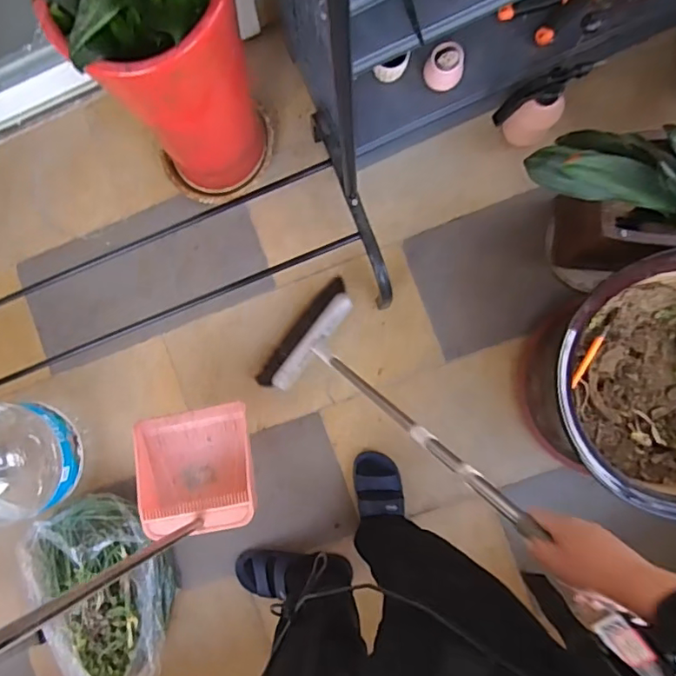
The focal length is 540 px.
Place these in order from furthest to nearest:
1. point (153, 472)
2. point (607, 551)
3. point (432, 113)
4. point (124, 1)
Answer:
point (432, 113)
point (153, 472)
point (124, 1)
point (607, 551)

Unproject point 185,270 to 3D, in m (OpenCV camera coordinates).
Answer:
(-0.367, -0.153, 1.260)

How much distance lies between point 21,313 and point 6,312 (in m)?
0.031

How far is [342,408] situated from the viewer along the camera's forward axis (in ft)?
4.022

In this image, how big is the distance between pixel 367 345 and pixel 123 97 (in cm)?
68.1

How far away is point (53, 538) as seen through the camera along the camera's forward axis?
3.524ft

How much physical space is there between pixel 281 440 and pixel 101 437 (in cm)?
43.8

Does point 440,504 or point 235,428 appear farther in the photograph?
point 440,504

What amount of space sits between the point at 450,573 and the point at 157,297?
2.900 feet

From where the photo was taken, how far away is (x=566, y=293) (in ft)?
3.993

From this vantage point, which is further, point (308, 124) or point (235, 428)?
point (308, 124)

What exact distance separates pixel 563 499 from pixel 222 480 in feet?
2.366

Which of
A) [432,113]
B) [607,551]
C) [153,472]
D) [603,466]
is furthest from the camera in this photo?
[432,113]

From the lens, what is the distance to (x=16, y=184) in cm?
128.3

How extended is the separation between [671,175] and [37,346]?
1285 mm

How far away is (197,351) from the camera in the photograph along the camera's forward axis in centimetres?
123.5

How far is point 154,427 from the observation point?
107.6 centimetres

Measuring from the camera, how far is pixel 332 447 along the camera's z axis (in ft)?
4.012

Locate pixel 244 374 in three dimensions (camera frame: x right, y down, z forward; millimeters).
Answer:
(-224, 93, 1241)

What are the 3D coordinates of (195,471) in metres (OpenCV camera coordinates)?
(-0.298, 0.282, 1.070)

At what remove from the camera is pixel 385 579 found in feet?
3.603

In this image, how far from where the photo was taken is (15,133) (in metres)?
1.271
